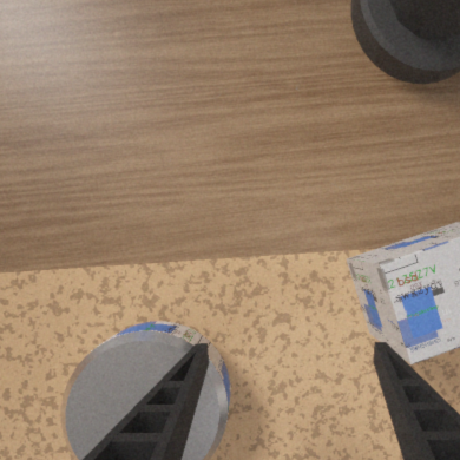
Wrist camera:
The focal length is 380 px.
The distance separating the box at x=451, y=286 from the fingertips is 8.3 centimeters.
The arm brings its fingertips to the can by translating the gripper 8.1 centimeters to the left, 3.5 centimeters down and 2.8 centimeters forward.
The gap from the gripper tips to the spot at x=112, y=271 is around 13.1 centimeters.
The hand-frame displacement from the fingertips to the spot at x=13, y=224 is 16.2 centimeters to the left, 3.0 centimeters up and 8.2 centimeters forward.
